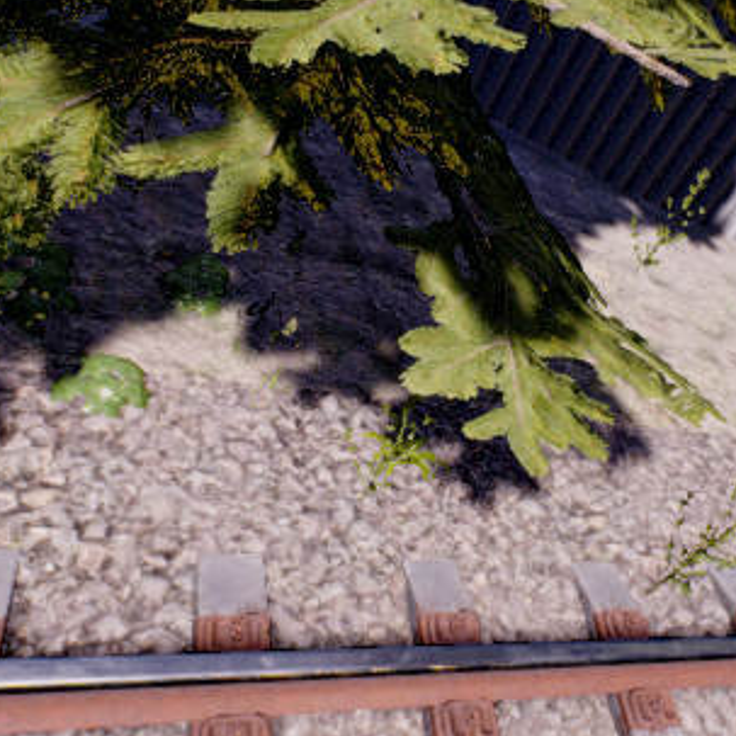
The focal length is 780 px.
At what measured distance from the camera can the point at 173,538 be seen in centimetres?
293

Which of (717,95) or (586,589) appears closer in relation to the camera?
(586,589)

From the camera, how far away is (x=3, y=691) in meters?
2.24

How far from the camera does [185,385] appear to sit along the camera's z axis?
3.49 m

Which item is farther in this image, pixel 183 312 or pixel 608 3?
pixel 183 312

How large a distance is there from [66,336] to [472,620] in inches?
80.5

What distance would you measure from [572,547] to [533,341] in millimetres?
976

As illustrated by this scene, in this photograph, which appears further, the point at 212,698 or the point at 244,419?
the point at 244,419

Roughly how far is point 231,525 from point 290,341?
1.12m

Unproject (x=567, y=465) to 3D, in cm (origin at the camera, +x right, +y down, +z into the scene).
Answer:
(101, 47, 385)

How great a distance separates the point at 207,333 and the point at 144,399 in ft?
1.96

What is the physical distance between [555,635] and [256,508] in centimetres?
127

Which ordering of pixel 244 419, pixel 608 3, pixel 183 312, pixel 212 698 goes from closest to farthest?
pixel 608 3, pixel 212 698, pixel 244 419, pixel 183 312

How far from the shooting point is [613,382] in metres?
3.12

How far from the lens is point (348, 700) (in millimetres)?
2625

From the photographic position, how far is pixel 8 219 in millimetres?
2548

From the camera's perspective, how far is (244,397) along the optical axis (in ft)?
11.7

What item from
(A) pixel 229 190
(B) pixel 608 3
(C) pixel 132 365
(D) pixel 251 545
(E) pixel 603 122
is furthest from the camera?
(E) pixel 603 122

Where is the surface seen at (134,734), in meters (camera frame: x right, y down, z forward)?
(-0.66, 1.06, 2.52)

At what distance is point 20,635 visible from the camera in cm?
259

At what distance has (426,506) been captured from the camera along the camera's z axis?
11.1 feet

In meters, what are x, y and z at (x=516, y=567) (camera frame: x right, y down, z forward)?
(0.63, 0.81, 3.25)

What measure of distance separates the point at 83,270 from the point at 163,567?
1574 mm
